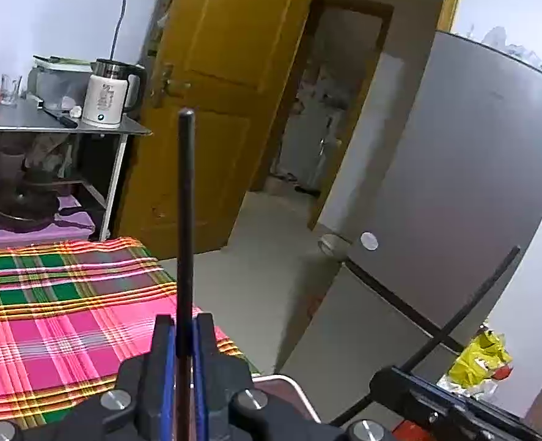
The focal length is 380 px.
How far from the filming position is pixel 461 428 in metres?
0.13

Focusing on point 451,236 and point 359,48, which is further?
point 359,48

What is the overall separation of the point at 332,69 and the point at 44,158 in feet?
10.25

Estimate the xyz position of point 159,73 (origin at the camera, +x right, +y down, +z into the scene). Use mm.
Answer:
(-413, -583, 1351)

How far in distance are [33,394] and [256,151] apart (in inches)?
73.77

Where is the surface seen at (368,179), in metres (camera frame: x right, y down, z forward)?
(0.775, -0.314, 2.874)

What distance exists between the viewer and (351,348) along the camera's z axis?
117.1cm

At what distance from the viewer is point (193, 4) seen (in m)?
1.30

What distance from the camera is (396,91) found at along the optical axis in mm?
2617

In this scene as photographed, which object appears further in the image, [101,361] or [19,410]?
[101,361]

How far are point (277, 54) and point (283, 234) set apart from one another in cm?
145.5

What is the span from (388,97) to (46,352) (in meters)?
2.81

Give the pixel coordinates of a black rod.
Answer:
(185, 224)

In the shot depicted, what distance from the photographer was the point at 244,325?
1721mm

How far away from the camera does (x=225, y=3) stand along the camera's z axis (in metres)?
1.41

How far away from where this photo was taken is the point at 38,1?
110.5 cm

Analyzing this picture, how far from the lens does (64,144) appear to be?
135.7 centimetres

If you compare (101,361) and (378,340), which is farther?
(378,340)
